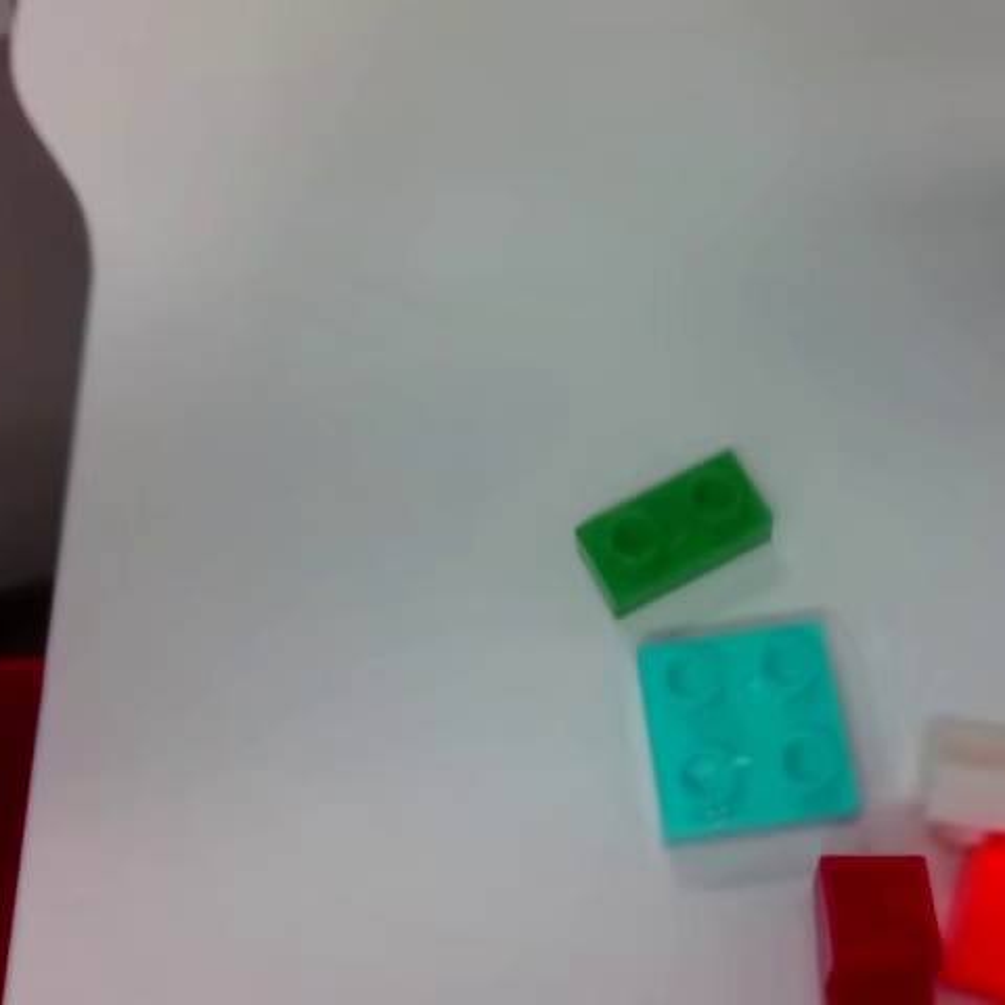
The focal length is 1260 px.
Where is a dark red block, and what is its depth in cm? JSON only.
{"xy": [874, 930], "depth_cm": 18.0}
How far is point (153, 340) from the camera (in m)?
0.248
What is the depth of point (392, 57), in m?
0.270
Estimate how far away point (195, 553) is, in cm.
23.0
